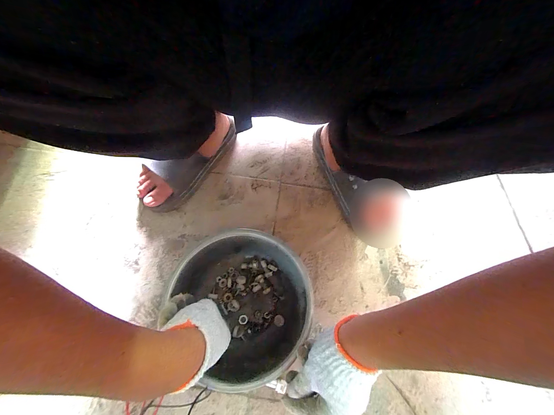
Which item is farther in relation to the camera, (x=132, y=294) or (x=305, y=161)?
(x=305, y=161)

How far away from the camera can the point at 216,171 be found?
545 mm

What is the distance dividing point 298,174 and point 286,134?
0.355ft

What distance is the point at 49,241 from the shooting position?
0.491 meters

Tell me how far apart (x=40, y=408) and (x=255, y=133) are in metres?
0.633

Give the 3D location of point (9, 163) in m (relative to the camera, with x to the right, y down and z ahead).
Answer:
(-0.618, -0.102, 0.562)

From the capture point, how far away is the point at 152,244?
49.3 cm

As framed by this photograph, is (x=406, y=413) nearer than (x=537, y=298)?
No

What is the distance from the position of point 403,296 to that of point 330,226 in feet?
0.624

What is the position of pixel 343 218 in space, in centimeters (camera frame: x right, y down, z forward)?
(14.2, 2.2, 51.9)

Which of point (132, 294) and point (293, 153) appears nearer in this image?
point (132, 294)

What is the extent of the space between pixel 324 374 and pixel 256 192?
36.1cm

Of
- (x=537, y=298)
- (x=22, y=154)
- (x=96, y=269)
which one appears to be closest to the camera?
(x=537, y=298)

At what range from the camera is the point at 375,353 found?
0.249 meters

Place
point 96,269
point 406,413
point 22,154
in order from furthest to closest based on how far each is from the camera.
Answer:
point 22,154
point 96,269
point 406,413

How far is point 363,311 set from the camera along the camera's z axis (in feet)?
1.501

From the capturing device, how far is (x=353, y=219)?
49.1cm

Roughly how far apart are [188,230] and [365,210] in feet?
1.189

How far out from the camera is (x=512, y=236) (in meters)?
0.513

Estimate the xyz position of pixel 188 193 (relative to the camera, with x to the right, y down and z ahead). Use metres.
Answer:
(-0.187, -0.030, 0.515)

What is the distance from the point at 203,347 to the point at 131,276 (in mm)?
301

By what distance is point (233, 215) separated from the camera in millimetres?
521

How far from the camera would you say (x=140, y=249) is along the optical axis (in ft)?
1.610
